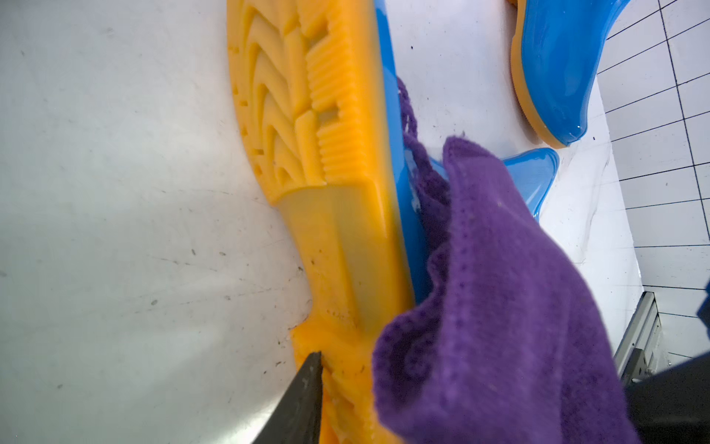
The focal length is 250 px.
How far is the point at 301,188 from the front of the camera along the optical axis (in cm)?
8.3

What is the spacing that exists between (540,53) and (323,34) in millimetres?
303

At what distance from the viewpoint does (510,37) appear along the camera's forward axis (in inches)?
11.44

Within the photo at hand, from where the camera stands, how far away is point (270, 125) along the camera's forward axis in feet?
0.292

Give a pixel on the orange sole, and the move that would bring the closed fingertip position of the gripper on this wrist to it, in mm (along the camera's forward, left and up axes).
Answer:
(307,115), offset (-26, 15, 78)

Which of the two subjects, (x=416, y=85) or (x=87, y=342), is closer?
(x=87, y=342)

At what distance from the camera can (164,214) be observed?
0.097 meters

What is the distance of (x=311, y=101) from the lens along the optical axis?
0.226ft

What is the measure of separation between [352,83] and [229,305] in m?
0.097

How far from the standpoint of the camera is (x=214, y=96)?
0.364 ft

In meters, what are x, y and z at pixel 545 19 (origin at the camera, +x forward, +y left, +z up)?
(0.261, -0.191, 0.200)

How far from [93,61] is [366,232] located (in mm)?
117

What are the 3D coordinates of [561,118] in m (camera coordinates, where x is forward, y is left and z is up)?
(0.260, -0.207, 0.101)

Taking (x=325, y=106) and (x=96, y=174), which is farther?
(x=96, y=174)

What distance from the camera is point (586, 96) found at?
25.8 cm

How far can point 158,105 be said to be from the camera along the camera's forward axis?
10.0 cm

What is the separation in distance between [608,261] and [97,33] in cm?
59.2

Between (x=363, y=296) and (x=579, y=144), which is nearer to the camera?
(x=363, y=296)
